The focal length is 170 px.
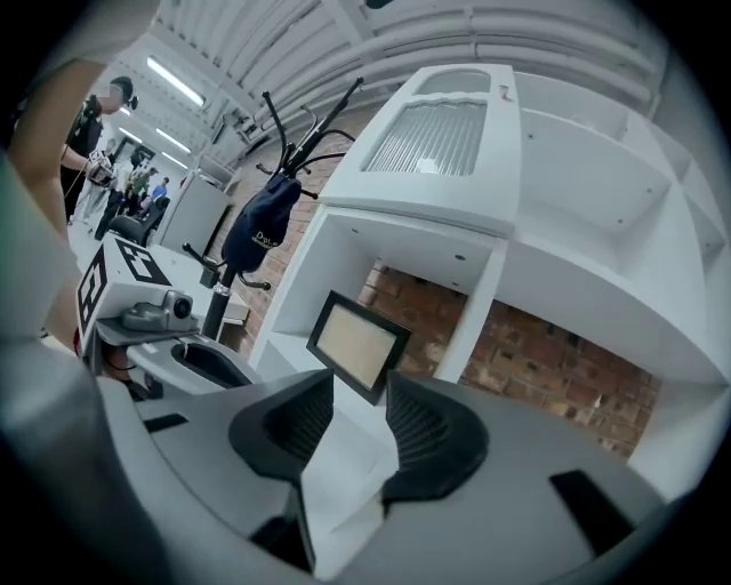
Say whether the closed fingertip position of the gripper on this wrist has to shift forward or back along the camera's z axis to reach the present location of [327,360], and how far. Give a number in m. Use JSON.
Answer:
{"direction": "forward", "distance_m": 0.152}

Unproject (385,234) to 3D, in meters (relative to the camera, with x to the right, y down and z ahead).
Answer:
(0.035, -0.083, 0.265)

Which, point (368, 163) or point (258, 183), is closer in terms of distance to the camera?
point (368, 163)

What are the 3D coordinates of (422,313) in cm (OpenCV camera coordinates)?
(16.2, 7.3, 46.1)

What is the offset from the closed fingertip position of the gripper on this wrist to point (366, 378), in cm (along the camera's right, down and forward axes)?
(1.1, 7.0, 11.1)

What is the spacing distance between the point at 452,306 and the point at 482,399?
0.419 metres

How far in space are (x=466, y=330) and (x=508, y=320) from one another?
1.114ft

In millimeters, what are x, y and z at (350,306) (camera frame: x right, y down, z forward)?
(-20, 30, 265)

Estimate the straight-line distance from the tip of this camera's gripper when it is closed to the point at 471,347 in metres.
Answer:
0.116

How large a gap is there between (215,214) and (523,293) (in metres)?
2.367

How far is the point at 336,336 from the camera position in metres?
0.263

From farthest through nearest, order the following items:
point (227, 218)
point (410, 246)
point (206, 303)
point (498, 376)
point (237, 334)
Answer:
point (227, 218), point (237, 334), point (206, 303), point (498, 376), point (410, 246)

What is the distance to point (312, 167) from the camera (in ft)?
3.205

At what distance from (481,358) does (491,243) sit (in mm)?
346

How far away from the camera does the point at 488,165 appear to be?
0.520 feet

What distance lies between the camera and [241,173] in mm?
1966

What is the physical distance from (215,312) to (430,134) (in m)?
0.648

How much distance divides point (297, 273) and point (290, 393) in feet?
0.794

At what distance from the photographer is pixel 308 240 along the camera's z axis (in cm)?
28.8

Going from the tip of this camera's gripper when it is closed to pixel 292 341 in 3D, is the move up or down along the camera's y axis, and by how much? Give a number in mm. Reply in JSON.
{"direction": "down", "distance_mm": 43}

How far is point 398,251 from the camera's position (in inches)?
12.32

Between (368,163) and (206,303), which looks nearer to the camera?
(368,163)

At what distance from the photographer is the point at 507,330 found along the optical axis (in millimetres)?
352

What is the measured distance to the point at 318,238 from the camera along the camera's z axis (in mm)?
290

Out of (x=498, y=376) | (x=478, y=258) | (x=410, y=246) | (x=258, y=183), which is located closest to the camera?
(x=478, y=258)

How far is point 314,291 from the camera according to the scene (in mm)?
329
